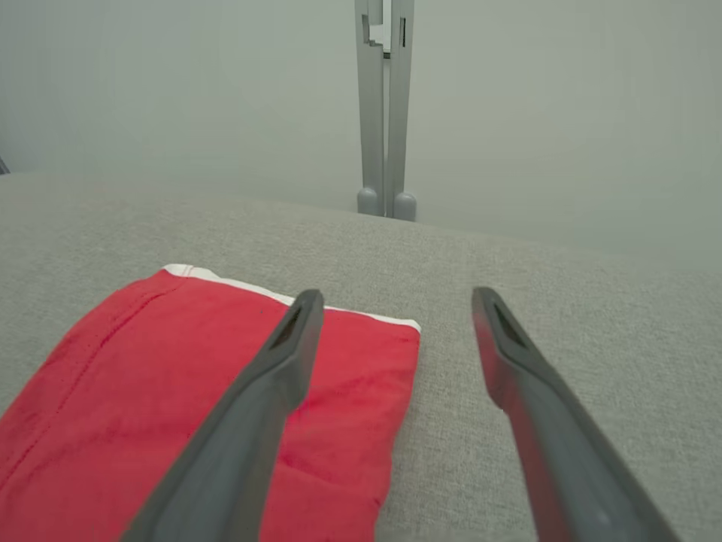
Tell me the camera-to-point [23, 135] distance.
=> 87.7 centimetres
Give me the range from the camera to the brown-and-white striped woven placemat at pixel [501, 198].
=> not visible
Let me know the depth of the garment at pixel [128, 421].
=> 16.4 centimetres
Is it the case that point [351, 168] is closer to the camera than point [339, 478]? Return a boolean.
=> false
